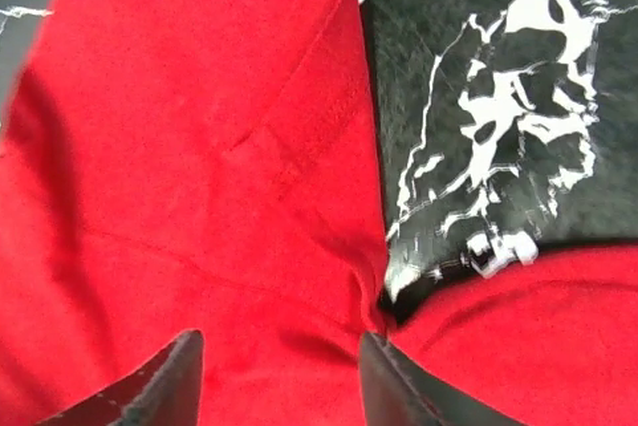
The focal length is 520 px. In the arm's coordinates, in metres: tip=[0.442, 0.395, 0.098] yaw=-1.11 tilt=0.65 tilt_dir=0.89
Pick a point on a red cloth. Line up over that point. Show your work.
Red cloth: pixel (187, 169)
Spot straight below the gripper: (335, 272)
Gap right in the image ≈ -0.065 m
Gap up in the image ≈ 0.041 m
Image right, in the arm's axes = (cos(yaw), sin(yaw)) = (cos(-1.11), sin(-1.11)) = (0.445, -0.896)
Image up, in the arm's axes = (-sin(yaw), cos(yaw)) = (0.896, 0.445)
Move = gap right × image right + gap up × image up = -0.065 × (0.445, -0.896) + 0.041 × (0.896, 0.445) = (0.008, 0.076) m
New position = tip + move = (0.442, 0.395) + (0.008, 0.076) = (0.450, 0.471) m
Length of the move = √(0.008² + 0.076²) = 0.076 m
Lined up before the move (within 0.02 m)? 0.076 ≥ 0.02, so no
